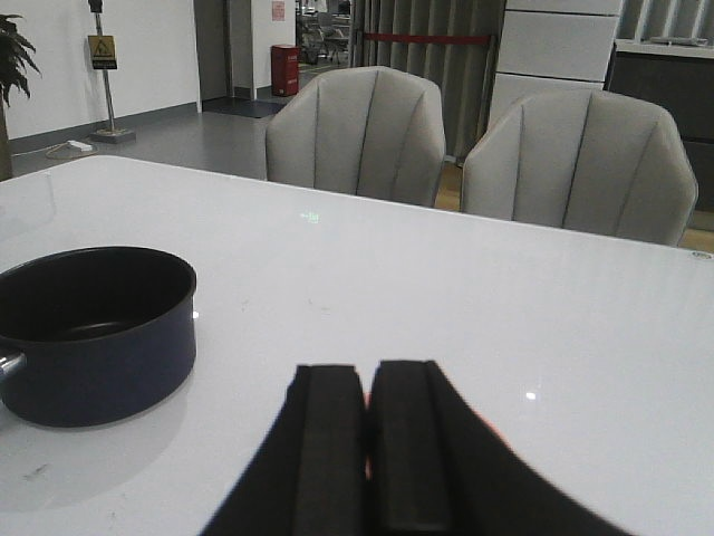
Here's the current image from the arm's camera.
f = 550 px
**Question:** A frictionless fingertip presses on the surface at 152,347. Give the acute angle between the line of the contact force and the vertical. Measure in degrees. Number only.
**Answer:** 80

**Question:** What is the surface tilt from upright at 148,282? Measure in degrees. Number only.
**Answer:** 2

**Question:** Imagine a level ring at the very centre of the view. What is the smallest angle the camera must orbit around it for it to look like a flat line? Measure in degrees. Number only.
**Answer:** 26

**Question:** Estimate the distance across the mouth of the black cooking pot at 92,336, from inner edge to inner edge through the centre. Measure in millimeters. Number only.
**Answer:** 160

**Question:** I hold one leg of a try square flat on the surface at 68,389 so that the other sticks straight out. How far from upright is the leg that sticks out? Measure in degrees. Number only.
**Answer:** 87

